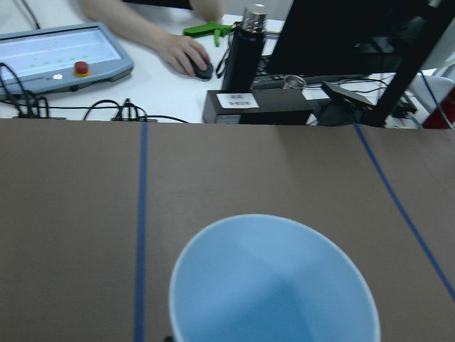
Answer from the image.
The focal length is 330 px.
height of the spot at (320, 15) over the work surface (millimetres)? around 155 millimetres
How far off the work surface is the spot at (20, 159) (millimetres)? around 0 millimetres
